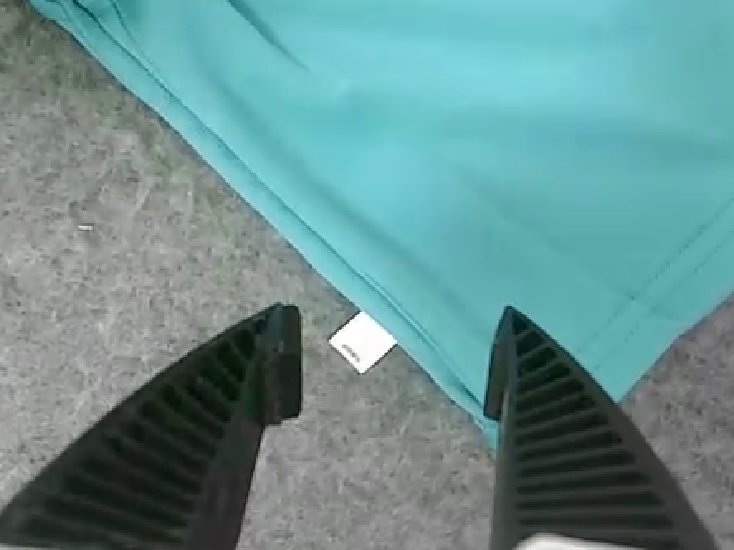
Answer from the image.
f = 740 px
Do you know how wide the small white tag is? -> 0.014 meters, roughly.
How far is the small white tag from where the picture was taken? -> 0.220 meters or so.
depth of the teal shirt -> I'd say 0.211 meters.
